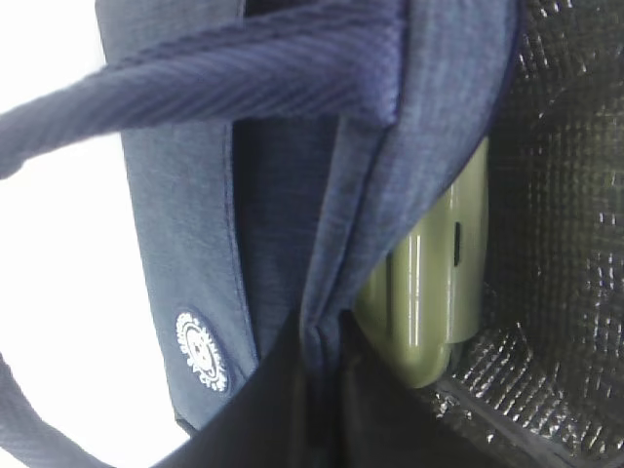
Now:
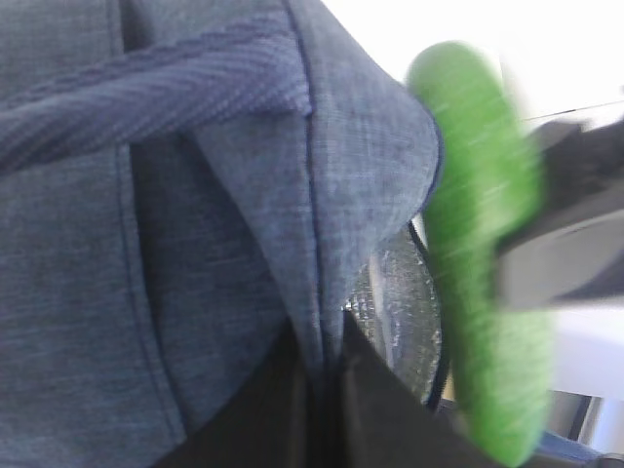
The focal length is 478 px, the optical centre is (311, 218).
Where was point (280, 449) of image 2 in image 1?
on the gripper
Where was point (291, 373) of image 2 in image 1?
on the gripper
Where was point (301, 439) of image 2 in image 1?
on the gripper
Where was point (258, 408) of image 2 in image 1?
on the gripper
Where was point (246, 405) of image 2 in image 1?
on the gripper
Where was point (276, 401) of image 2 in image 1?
on the gripper
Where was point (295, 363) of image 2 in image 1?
on the gripper
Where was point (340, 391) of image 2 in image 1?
on the gripper
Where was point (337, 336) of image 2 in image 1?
on the gripper
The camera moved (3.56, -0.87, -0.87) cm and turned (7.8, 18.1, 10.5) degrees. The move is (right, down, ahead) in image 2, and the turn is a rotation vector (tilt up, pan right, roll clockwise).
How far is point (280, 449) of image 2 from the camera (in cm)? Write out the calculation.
In image 1: it moves with the camera, so can't triangulate
Depth by eye ≈ 6.4 cm
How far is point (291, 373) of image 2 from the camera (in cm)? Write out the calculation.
In image 1: it moves with the camera, so can't triangulate
Depth by eye ≈ 8.7 cm
